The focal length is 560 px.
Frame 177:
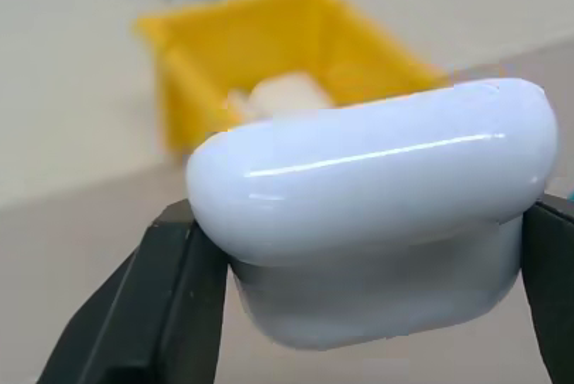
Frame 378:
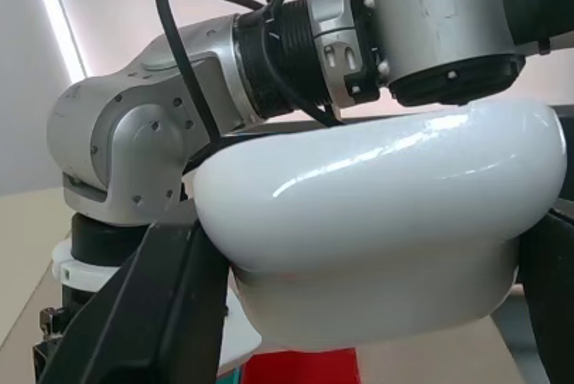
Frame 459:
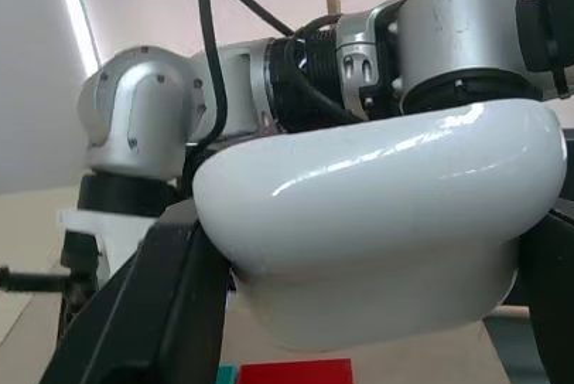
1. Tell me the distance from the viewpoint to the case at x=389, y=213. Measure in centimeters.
7.6 cm
